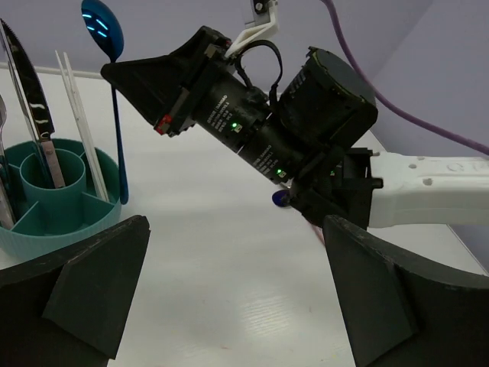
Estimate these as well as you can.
<question>fingertips—the dark knife distance? Tell me briefly.</question>
<answer>Distance is 289 mm.</answer>
<question>What forward distance along the approach axis separates the fingertips from the chopstick at (70, 83)? Tell me briefly.</question>
<answer>The chopstick at (70, 83) is 254 mm ahead.</answer>
<question>how far till the fingertips are even with the blue spoon
Tell me briefly.</question>
<answer>204 mm more.</answer>
<question>In image terms, is the blue spoon left of the end effector? True or false?</question>
<answer>true</answer>
